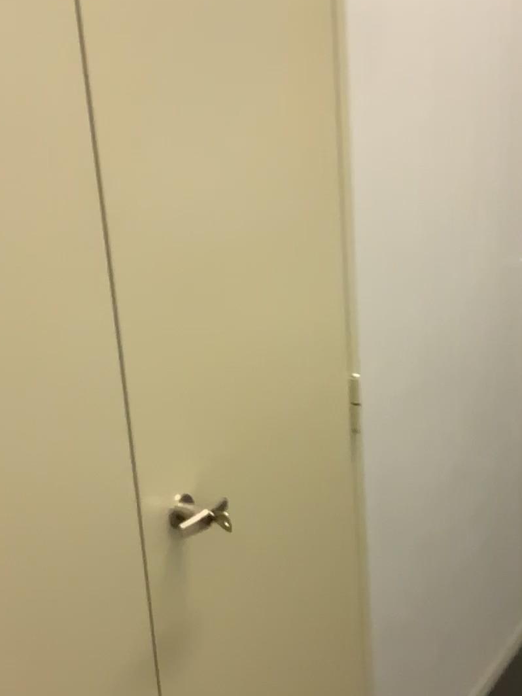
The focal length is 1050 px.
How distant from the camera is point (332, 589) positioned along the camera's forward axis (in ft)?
5.06

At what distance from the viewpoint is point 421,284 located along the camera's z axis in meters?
1.86

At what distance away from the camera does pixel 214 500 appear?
48.9 inches

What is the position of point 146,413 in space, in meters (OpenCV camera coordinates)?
(-0.13, 0.07, 1.15)

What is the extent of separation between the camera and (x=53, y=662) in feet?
3.51

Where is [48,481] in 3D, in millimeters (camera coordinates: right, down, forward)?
(-209, 132, 1037)

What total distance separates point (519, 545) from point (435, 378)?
29.9 inches

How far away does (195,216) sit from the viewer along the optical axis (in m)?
1.19

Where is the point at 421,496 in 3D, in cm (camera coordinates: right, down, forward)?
(30, 28, 196)

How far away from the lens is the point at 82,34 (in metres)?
1.01

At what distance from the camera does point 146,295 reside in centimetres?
113

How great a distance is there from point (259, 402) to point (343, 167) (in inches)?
13.8

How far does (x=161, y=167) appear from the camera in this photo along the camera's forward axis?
113cm

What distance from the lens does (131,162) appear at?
3.57 ft
